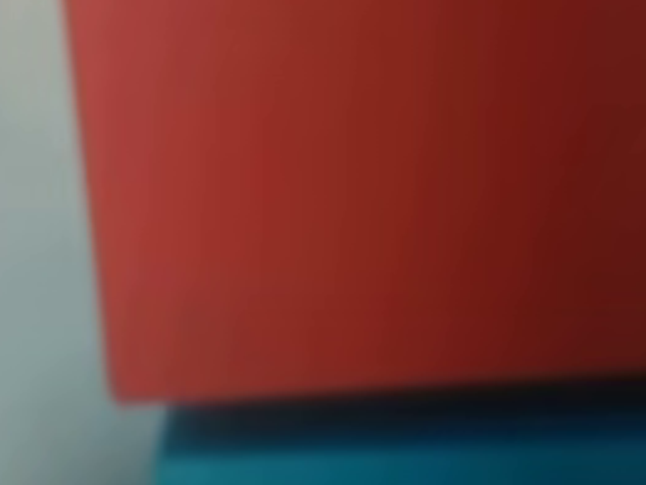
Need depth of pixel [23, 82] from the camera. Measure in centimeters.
11.2 cm
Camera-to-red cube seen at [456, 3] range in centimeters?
8.3 cm
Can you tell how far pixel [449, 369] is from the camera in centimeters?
9.0 cm
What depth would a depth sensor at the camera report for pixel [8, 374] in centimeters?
11.9 cm
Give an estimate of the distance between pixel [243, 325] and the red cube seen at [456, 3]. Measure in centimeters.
2.3 cm
